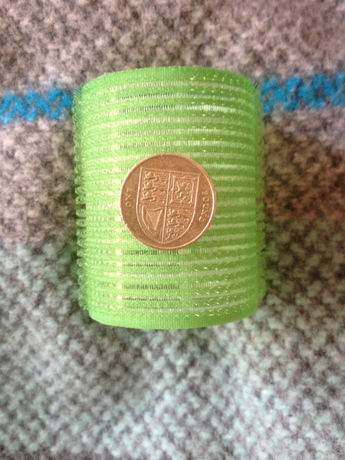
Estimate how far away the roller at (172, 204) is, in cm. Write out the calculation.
Edges: (169, 66), (169, 329)
Actual size ≈ 7.7 cm
Size in the image = 329 - 66 = 263 px
Focal length ≈ 470 px
Distance from the camera = focal length × actual size / size in the image = 470 × 7.7 / 263 = 13.8 cm
